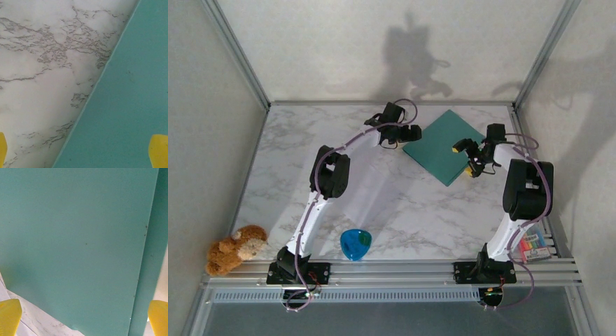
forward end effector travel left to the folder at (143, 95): 0.06 m
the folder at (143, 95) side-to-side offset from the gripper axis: 0.06 m to the right
